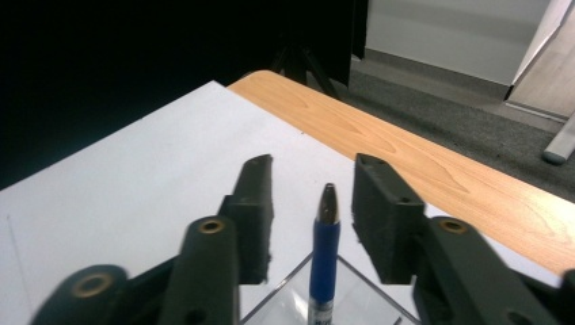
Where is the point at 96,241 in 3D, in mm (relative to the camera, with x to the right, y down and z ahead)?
(-180, 75, 277)

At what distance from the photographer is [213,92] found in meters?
0.440

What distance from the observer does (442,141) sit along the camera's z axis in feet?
4.015

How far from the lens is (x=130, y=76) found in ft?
2.758

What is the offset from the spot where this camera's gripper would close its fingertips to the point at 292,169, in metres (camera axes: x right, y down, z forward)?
(-0.003, 0.002, 0.201)

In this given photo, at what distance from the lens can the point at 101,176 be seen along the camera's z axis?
1.111ft

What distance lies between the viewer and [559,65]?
4.921 feet

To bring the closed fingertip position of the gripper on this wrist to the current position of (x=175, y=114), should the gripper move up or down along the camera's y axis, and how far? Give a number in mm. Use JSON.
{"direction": "up", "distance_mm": 73}

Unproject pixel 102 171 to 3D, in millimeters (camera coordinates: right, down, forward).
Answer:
(-218, 11, 346)

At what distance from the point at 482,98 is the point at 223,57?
1199 mm

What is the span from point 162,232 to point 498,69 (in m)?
1.560

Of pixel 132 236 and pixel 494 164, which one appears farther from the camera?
pixel 494 164

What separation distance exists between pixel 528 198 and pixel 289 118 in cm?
27.8

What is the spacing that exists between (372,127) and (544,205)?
0.613 feet

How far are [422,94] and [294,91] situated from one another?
48.21 inches

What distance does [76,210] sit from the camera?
1.005 ft

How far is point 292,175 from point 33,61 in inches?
28.20

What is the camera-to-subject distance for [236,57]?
1.157 metres

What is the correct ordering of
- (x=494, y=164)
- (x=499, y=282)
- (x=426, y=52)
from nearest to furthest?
(x=499, y=282), (x=494, y=164), (x=426, y=52)

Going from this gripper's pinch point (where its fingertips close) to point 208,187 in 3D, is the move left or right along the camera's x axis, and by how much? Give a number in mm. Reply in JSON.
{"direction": "left", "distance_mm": 91}

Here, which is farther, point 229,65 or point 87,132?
point 229,65

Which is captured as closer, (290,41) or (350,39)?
(350,39)

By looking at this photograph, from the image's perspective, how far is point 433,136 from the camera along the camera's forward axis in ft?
4.104

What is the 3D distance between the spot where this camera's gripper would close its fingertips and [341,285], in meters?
0.058

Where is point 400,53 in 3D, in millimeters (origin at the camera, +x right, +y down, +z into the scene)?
(624, -598, 1612)

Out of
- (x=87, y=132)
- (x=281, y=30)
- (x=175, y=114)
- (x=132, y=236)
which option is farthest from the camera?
(x=281, y=30)

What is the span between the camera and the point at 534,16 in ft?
3.708
